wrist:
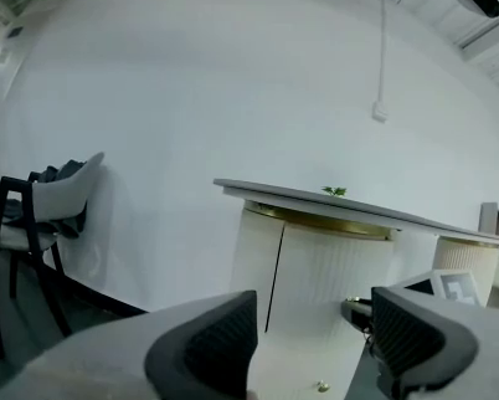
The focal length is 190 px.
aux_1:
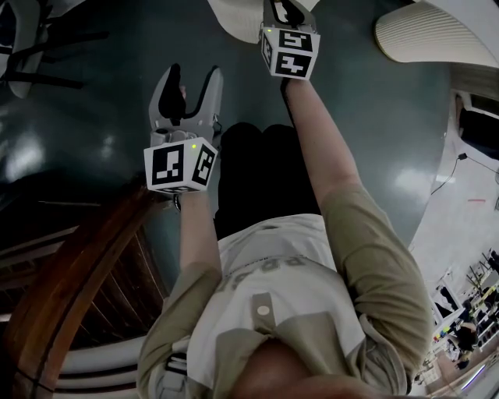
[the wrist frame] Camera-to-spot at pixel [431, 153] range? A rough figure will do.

0.74 metres from the camera.

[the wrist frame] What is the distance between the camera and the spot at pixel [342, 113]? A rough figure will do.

About 0.77 metres from the camera.

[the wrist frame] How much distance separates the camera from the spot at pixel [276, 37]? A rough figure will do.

Its depth is about 0.80 metres.

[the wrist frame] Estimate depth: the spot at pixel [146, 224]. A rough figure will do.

Maybe 0.83 metres.

